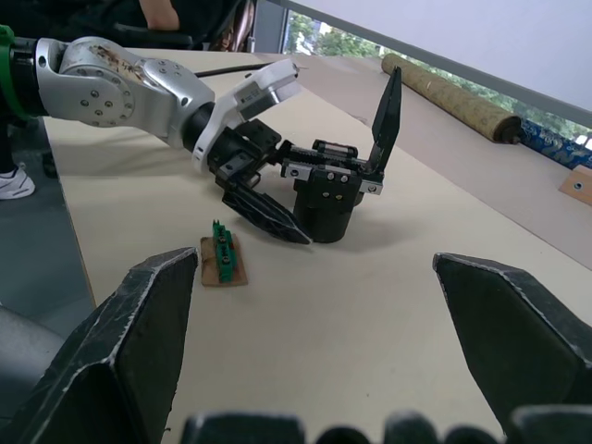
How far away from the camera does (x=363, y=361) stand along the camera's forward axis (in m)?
0.204

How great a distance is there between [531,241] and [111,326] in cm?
37.5

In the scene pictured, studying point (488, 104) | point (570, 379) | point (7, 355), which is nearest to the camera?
point (570, 379)

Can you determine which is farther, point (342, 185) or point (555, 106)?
point (555, 106)

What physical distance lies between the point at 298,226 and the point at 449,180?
22.3cm

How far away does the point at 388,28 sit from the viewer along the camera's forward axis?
0.903m

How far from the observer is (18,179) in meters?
1.195

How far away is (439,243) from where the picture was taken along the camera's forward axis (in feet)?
1.015

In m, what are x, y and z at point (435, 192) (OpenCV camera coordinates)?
(0.148, -0.030, 0.383)

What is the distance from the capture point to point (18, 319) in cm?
33.5

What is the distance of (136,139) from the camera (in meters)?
0.369

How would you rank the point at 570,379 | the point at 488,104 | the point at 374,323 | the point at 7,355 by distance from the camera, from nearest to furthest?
the point at 570,379
the point at 374,323
the point at 7,355
the point at 488,104

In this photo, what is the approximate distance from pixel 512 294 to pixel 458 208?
0.317 metres

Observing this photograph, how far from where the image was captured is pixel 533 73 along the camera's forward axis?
70.3 cm

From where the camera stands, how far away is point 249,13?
1.276m

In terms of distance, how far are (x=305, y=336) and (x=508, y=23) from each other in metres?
0.813

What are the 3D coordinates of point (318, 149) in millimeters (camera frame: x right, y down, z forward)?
(17, -56, 282)

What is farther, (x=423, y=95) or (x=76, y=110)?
(x=423, y=95)

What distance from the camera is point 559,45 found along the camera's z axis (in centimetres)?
66.7

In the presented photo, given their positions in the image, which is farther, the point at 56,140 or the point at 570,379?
the point at 56,140

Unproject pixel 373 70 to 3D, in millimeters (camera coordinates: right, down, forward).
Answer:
(179, -349, 834)

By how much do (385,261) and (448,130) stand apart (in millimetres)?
375
